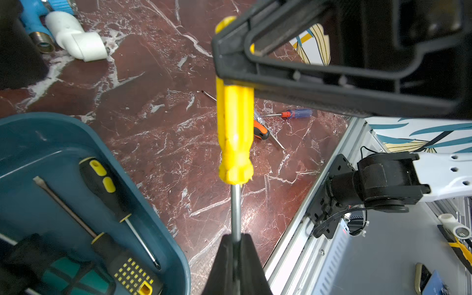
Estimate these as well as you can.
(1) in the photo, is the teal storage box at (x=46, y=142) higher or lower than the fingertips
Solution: higher
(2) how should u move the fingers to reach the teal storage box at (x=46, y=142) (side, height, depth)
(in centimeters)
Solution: left by 21.6 cm, up by 0.7 cm and forward by 10.8 cm
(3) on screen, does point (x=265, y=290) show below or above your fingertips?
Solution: below
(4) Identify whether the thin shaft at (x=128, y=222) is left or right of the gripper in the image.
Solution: left
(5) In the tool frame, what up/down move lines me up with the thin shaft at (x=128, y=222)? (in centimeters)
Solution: down by 8.5 cm
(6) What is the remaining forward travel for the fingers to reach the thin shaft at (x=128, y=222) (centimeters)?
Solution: approx. 8.2 cm
